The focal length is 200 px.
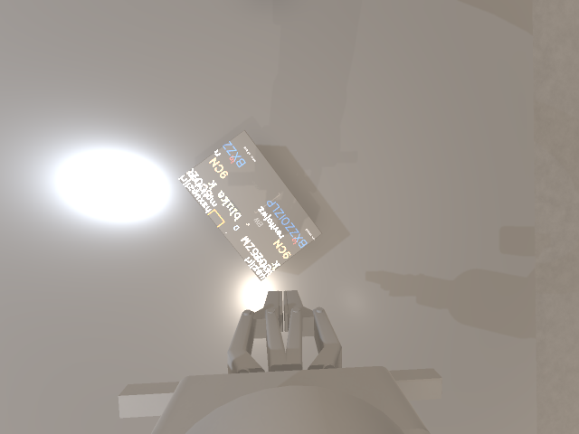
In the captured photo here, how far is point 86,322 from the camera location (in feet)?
0.938

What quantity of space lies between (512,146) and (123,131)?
1.914 feet

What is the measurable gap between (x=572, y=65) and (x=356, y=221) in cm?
195.0

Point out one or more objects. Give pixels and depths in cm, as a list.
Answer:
- box (251, 205): 24.1 cm

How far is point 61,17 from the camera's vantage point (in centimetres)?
26.5

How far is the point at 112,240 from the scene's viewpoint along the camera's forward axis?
283 millimetres

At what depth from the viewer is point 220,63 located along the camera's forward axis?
0.929 feet

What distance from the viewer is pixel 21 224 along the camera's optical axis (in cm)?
27.3

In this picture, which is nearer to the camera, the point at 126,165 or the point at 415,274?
the point at 126,165

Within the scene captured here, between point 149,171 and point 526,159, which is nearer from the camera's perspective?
point 149,171

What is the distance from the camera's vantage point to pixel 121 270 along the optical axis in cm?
28.6

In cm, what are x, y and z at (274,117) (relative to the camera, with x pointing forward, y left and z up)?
(29.3, 2.1, 14.4)

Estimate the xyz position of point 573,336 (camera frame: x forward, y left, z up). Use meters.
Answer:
(1.258, -1.751, -0.740)

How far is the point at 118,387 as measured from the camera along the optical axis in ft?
0.964

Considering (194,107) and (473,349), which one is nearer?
(194,107)

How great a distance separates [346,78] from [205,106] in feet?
0.675

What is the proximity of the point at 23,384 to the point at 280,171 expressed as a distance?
465mm

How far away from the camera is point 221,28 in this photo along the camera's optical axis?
281 millimetres
